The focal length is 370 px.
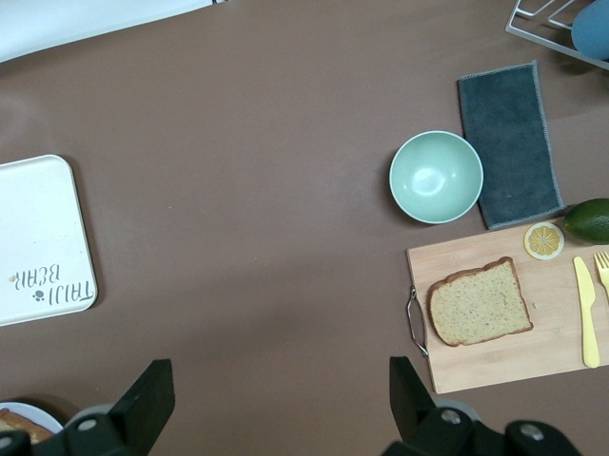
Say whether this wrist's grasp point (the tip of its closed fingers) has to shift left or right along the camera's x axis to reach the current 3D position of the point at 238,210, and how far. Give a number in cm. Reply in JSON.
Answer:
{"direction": "left", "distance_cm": 10.0}

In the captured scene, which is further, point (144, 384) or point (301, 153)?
point (301, 153)

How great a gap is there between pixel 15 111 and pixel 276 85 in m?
0.441

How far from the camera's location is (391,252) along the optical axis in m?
0.587

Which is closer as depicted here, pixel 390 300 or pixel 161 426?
pixel 161 426

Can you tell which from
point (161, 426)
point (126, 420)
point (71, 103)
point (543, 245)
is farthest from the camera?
point (71, 103)

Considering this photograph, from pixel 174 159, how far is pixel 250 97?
159 mm

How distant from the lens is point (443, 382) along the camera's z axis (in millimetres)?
581

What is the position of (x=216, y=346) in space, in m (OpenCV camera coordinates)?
(-0.149, 0.193, 0.608)

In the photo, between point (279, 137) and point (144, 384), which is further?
point (279, 137)

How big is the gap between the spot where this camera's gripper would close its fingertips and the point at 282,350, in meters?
0.460

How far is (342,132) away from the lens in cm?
58.3

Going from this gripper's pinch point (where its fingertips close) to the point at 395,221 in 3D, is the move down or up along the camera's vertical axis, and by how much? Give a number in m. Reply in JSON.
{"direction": "up", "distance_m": 0.072}

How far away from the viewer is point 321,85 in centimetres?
58.1

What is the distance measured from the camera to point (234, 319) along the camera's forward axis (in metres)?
0.604

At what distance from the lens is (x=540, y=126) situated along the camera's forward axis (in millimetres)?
564

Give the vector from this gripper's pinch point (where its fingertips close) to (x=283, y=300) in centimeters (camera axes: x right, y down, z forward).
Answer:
(-2.7, 5.6, 43.5)

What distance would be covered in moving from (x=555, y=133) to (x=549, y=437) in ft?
1.998

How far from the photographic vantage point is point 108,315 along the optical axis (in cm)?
61.6

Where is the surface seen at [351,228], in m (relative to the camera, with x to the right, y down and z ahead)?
(0.072, -0.002, 0.588)

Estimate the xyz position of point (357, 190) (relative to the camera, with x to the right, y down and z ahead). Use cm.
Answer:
(8.0, -6.2, 58.5)

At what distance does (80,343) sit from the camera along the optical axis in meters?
0.620

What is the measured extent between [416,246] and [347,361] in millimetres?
216

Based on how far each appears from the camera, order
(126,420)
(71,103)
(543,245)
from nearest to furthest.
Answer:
(126,420), (543,245), (71,103)

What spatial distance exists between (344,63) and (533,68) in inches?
11.38

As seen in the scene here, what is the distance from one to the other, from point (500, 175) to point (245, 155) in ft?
1.320

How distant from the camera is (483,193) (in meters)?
0.571
